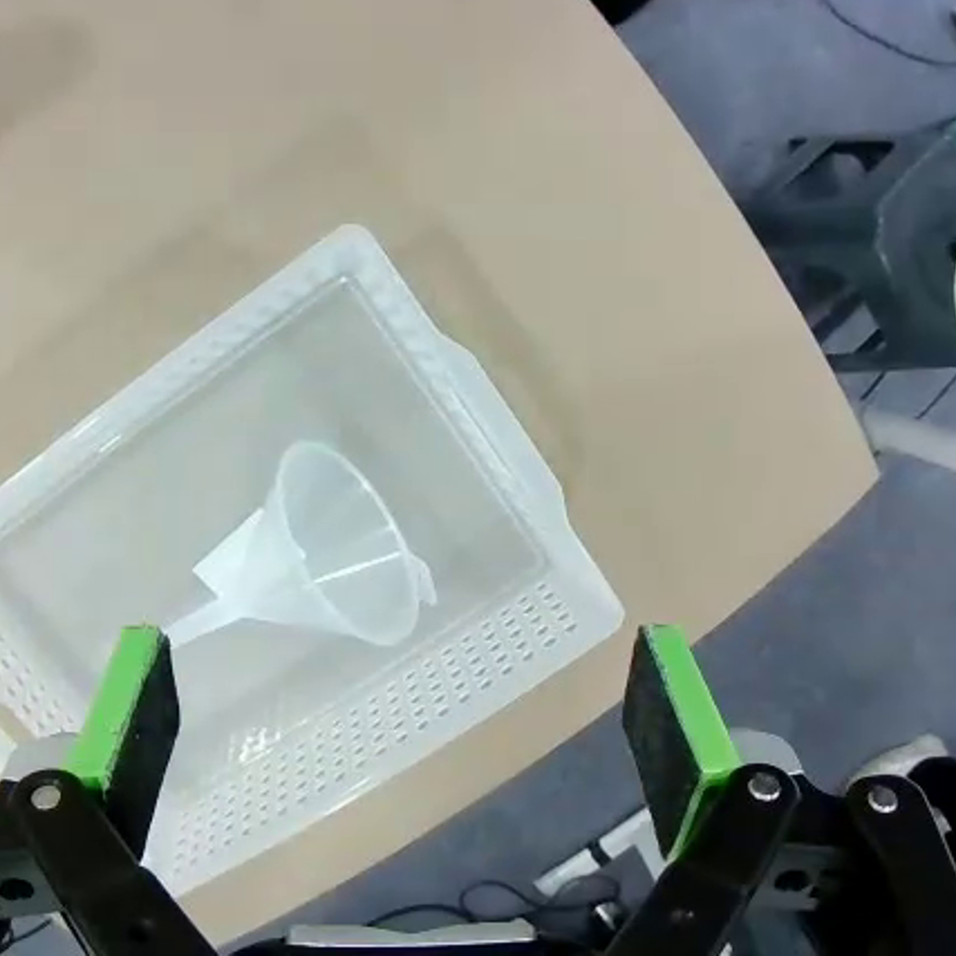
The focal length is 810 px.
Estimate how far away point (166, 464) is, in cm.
40.3
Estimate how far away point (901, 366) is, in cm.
100.3
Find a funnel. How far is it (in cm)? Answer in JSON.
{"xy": [323, 563], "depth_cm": 41.6}
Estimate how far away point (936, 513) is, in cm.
142.6
